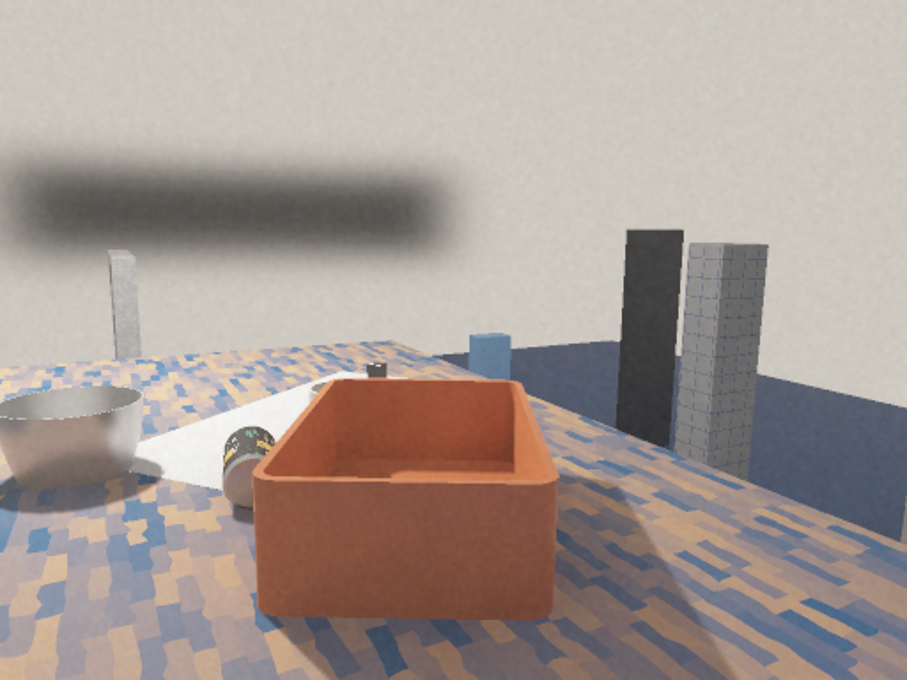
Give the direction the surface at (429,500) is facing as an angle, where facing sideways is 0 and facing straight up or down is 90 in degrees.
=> 0
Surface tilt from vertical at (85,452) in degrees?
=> 12
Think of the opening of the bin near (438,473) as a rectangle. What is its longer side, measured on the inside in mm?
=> 357
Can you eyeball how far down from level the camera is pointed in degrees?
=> 10
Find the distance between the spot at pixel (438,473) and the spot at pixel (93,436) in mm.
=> 427
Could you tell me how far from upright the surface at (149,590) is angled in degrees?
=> 90
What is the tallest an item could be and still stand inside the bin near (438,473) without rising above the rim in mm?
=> 111
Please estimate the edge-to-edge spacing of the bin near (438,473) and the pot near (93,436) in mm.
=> 245
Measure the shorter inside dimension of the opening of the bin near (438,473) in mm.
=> 240
